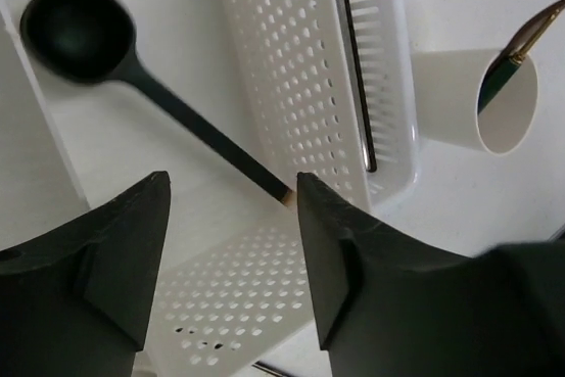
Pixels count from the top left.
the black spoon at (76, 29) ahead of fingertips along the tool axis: 3.1 in
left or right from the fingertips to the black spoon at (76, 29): Left
